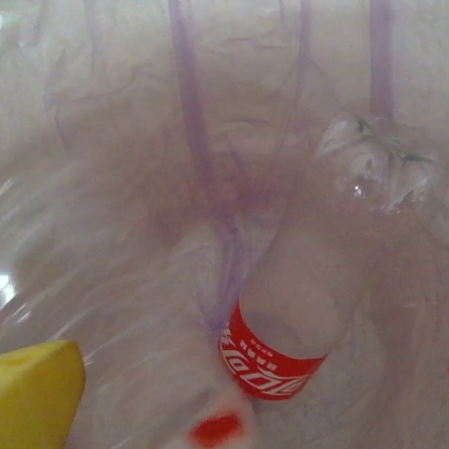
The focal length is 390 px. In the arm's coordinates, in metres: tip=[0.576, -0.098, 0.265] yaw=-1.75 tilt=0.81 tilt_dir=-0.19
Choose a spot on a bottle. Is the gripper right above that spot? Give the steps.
Bottle: at (362, 200)
Spot straight below the gripper: (264, 359)
Offset right in the image ≈ 0.046 m
Offset up in the image ≈ 0.068 m
Image right, in the arm's axes = (cos(yaw), sin(yaw)) = (cos(-1.75), sin(-1.75)) = (-0.178, -0.984)
Image up, in the arm's axes = (-sin(yaw), cos(yaw)) = (0.984, -0.178)
Move = offset right * image right + offset up * image up = 0.046 * (-0.178, -0.984) + 0.068 * (0.984, -0.178) = (0.059, -0.057) m
New position = tip + move = (0.576, -0.098) + (0.059, -0.057) = (0.635, -0.155) m
Length of the move = sqrt(0.059^2 + (-0.057)^2) = 0.082 m
Lined up (within 0.02 m)? 0.082 >= 0.02, so no
